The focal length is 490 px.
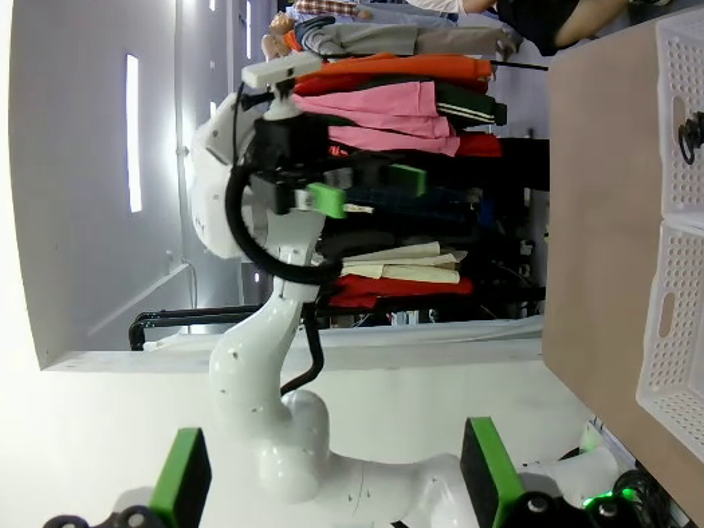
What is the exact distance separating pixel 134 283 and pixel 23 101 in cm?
150.1

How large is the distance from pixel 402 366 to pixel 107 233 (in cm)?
186.6

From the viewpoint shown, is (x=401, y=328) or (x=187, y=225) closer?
(x=401, y=328)

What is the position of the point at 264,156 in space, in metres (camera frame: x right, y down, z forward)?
(-0.085, -0.107, 0.466)

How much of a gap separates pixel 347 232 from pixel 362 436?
0.815 metres

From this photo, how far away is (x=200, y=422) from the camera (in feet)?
5.952

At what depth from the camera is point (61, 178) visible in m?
2.072

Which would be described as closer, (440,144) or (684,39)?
(684,39)

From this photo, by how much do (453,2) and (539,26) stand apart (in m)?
0.430

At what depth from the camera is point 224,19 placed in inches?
210.69

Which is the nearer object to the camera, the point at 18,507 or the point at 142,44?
the point at 18,507

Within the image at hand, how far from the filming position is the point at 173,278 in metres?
3.705

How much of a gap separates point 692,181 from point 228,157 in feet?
1.625

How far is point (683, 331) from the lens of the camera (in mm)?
464

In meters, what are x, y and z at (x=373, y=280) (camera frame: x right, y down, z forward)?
(0.088, 0.067, 1.978)

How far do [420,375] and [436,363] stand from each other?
8.5cm

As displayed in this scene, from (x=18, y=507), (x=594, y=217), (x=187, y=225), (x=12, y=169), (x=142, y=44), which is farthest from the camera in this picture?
(x=187, y=225)

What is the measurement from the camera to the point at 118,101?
2.724 metres

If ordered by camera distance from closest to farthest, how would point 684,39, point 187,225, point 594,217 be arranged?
point 684,39 < point 594,217 < point 187,225

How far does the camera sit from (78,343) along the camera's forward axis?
216.3 cm

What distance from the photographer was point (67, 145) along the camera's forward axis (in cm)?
212.6

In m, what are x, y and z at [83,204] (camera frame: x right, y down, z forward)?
(-1.416, -0.335, 2.303)

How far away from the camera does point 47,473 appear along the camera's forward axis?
5.945 ft
